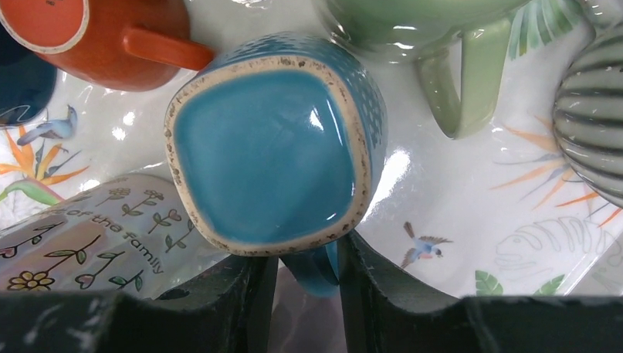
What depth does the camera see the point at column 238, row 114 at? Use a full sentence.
From where the picture was taken, the point at column 238, row 114 is about 0.080 metres away.
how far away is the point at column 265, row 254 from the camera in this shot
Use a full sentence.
The point at column 265, row 254 appears at a camera distance of 0.091 metres.
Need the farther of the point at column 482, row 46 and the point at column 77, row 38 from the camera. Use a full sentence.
Of the point at column 482, row 46 and the point at column 77, row 38, the more remote from the camera is the point at column 77, row 38.
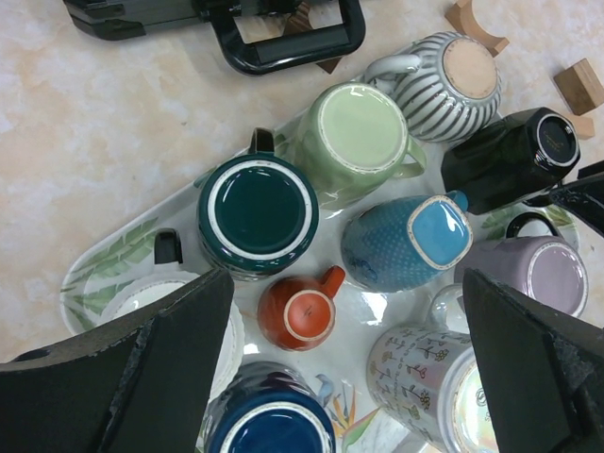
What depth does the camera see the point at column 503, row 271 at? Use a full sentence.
From where the picture was taken, the point at column 503, row 271 is about 0.333 metres away.
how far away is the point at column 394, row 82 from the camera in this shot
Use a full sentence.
The point at column 394, row 82 appears at a camera distance of 0.370 metres.
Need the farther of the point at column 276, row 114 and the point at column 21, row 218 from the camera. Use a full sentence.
Of the point at column 276, row 114 and the point at column 21, row 218, the more remote from the camera is the point at column 276, row 114.
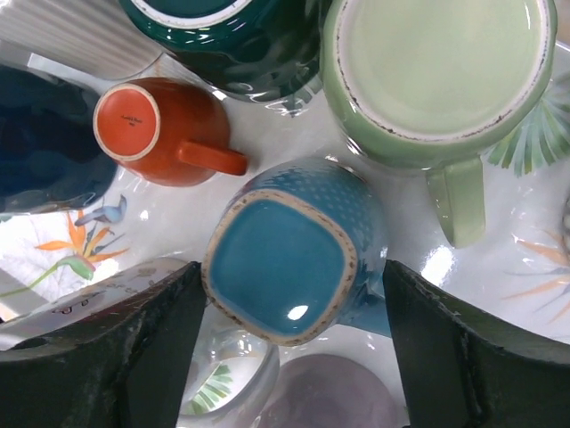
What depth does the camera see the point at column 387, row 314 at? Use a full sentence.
From where the picture was taken, the point at column 387, row 314 is about 0.148 metres away.
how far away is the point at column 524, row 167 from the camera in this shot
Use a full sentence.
The point at column 524, row 167 appears at a camera distance of 0.205 metres.
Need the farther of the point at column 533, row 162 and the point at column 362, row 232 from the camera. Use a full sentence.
Of the point at column 533, row 162 and the point at column 362, row 232, the more remote from the camera is the point at column 533, row 162.
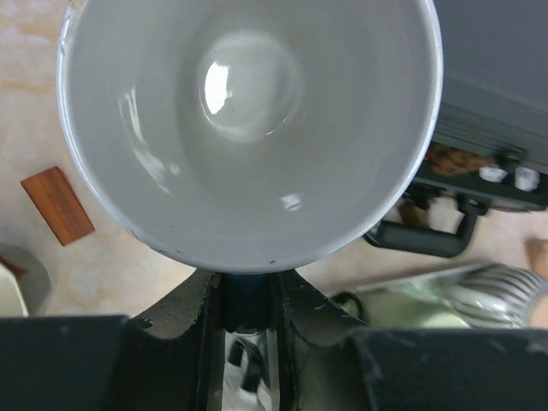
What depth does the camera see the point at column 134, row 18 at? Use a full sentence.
From where the picture was taken, the point at column 134, row 18 is about 0.086 metres away.
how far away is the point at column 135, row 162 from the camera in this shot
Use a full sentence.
The point at column 135, row 162 appears at a camera distance of 0.091 metres.
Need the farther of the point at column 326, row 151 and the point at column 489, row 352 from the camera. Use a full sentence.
Of the point at column 326, row 151 and the point at column 489, row 352, the more remote from the camera is the point at column 326, row 151.
